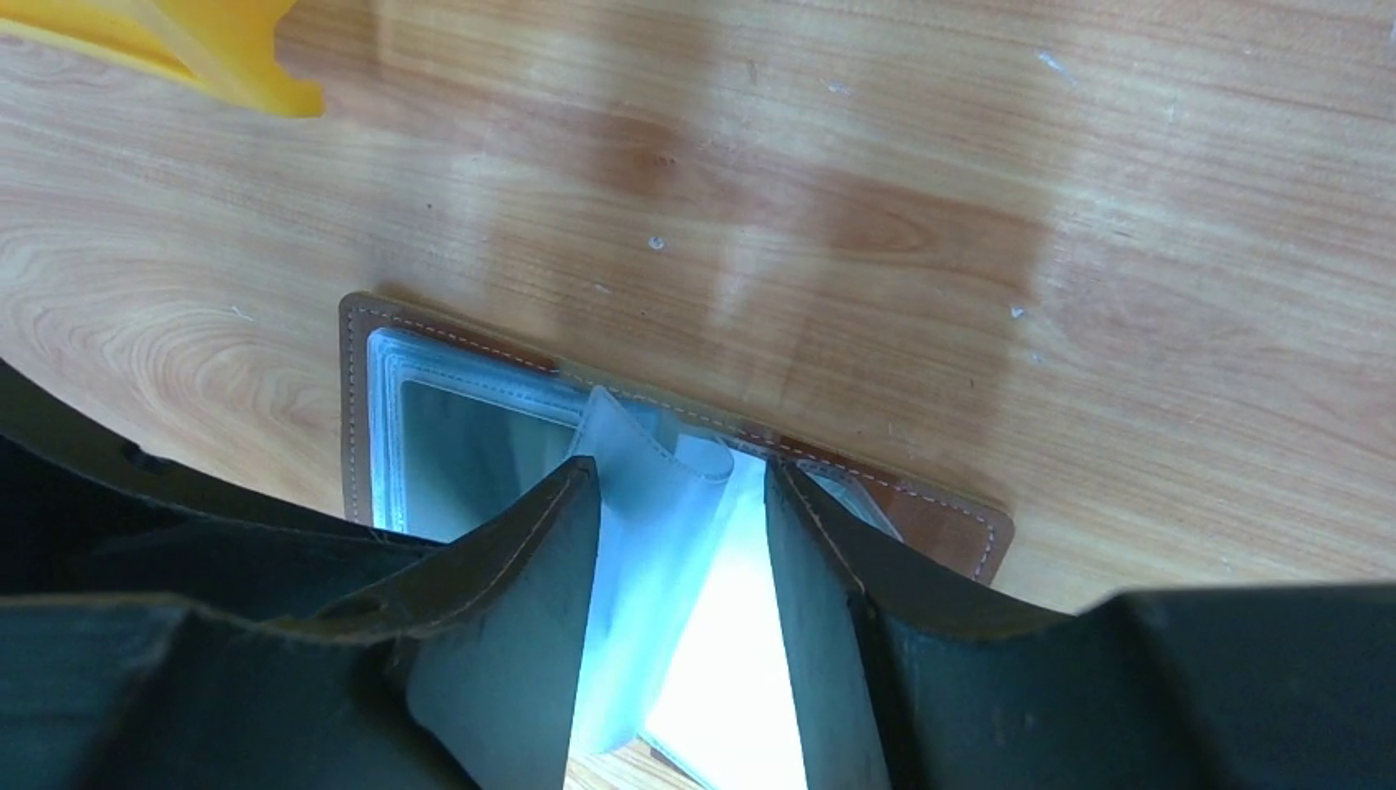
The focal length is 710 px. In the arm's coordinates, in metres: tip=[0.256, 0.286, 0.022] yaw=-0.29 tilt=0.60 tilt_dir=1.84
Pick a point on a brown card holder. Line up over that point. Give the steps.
Brown card holder: at (957, 530)
Where the gripper would land: (662, 476)
Gap right in the picture ≈ 0.059 m
Gap up in the picture ≈ -0.009 m
Picture right, in the arm's axes = (cos(yaw), sin(yaw)) = (cos(-0.29), sin(-0.29)) = (0.958, -0.286)
Picture up, in the arm's axes = (-sin(yaw), cos(yaw)) = (0.286, 0.958)
Move = gap right × picture right + gap up × picture up = 0.059 × (0.958, -0.286) + (-0.009) × (0.286, 0.958) = (0.054, -0.025) m
New position = tip + move = (0.256, 0.286) + (0.054, -0.025) = (0.310, 0.261) m
Distance to move = √(0.054² + (-0.025)²) = 0.060 m
Lined up before the move (within 0.02 m)? 0.060 ≥ 0.02, so no
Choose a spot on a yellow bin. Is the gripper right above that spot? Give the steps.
Yellow bin: at (201, 41)
Where the gripper would land: (662, 476)
Gap right in the picture ≈ -0.059 m
Gap up in the picture ≈ 0.084 m
Picture right, in the arm's axes = (cos(yaw), sin(yaw)) = (cos(-0.29), sin(-0.29)) = (0.958, -0.286)
Picture up, in the arm's axes = (-sin(yaw), cos(yaw)) = (0.286, 0.958)
Move = gap right × picture right + gap up × picture up = -0.059 × (0.958, -0.286) + 0.084 × (0.286, 0.958) = (-0.032, 0.097) m
New position = tip + move = (0.256, 0.286) + (-0.032, 0.097) = (0.224, 0.383) m
Distance to move = √((-0.032)² + 0.097²) = 0.102 m
Lined up (within 0.02 m)? 0.102 ≥ 0.02, so no
